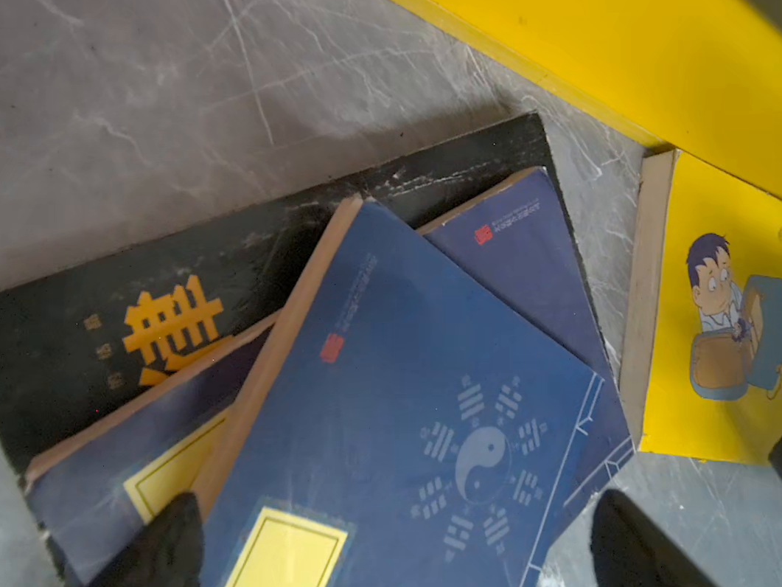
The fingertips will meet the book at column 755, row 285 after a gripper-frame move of 209 millimetres right, 64 millimetres down and 181 millimetres forward.
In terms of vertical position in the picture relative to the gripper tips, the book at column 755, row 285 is further up.
